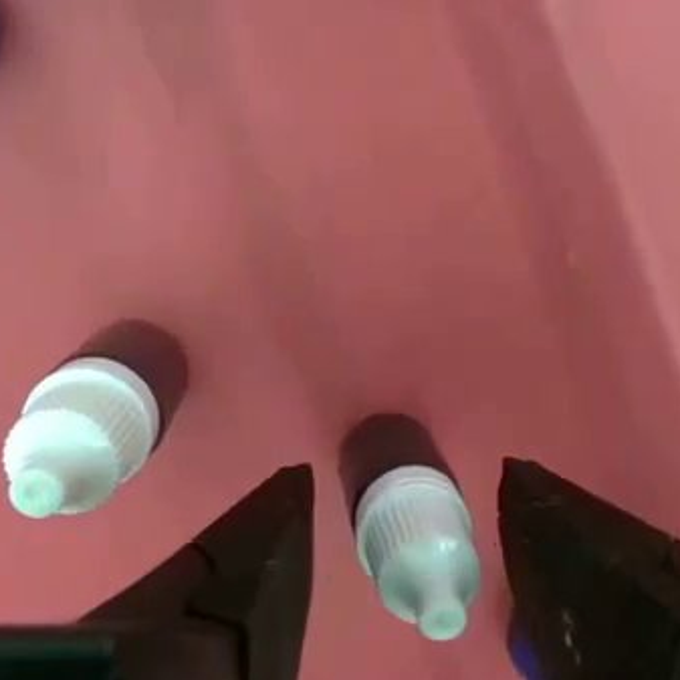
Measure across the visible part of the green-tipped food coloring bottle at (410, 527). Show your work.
Real span ~ 1.6 cm
Edges: (357, 540), (469, 513)
Span in the image = sqrt((469 - 357)**2 + (540 - 513)**2) = 115 px
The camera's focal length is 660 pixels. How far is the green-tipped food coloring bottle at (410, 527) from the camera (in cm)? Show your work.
Distance = focal length * real span / span in the image = 660 * 1.6 / 115 = 9.2 cm
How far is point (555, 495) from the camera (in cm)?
8.8
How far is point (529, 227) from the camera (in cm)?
11.7
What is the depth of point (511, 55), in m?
0.109
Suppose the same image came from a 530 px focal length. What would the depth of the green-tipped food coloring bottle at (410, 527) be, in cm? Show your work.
Distance = focal length * real span / span in the image = 530 * 1.6 / 115 = 7.4 cm
